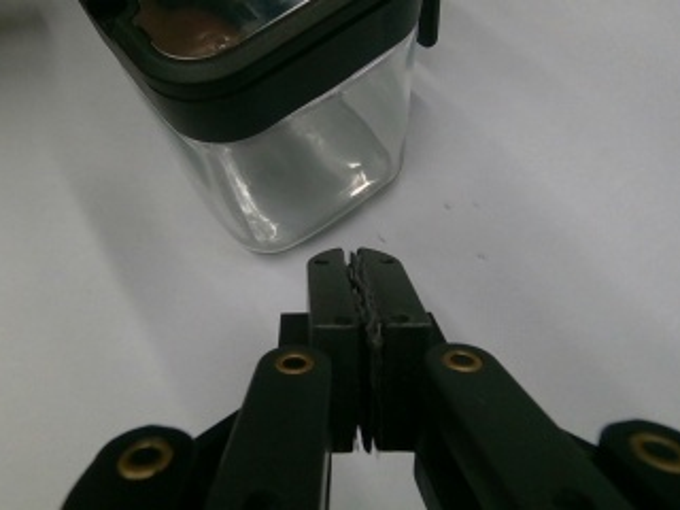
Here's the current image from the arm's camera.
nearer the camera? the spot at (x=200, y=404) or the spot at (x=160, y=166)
The spot at (x=200, y=404).

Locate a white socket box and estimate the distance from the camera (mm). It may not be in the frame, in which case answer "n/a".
n/a

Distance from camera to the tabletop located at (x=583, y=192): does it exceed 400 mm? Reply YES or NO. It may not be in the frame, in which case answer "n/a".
NO.

